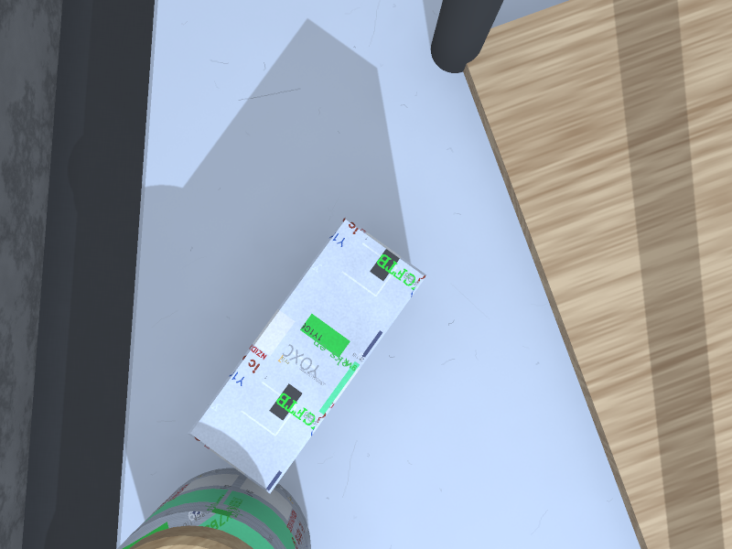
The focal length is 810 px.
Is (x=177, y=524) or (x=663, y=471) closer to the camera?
(x=177, y=524)

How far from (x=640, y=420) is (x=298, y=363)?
0.14 meters

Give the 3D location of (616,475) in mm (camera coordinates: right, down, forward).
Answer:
(100, 81, 324)

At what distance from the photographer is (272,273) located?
331mm

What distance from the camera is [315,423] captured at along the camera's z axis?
10.28 inches

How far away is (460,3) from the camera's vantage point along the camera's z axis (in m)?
0.26

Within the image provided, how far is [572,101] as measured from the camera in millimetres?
323

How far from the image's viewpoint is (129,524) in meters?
0.33

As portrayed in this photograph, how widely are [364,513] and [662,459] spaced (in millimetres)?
120

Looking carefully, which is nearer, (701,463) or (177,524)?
(177,524)

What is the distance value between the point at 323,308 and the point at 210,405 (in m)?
0.05

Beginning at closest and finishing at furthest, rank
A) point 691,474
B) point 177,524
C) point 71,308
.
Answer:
point 177,524
point 691,474
point 71,308

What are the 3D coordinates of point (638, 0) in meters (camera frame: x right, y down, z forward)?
(0.109, -0.110, 0.324)

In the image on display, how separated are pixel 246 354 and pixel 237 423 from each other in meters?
0.02

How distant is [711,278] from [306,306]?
0.17m

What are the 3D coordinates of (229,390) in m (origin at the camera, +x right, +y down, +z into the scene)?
(-0.044, 0.038, 0.261)

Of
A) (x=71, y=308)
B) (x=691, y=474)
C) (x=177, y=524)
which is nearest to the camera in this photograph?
(x=177, y=524)

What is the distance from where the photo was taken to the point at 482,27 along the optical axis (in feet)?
0.93

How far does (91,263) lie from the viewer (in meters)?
0.95

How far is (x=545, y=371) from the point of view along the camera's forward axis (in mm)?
330

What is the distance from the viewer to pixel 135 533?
9.96 inches

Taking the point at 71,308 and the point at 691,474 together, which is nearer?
the point at 691,474

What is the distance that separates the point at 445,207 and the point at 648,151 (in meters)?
0.08
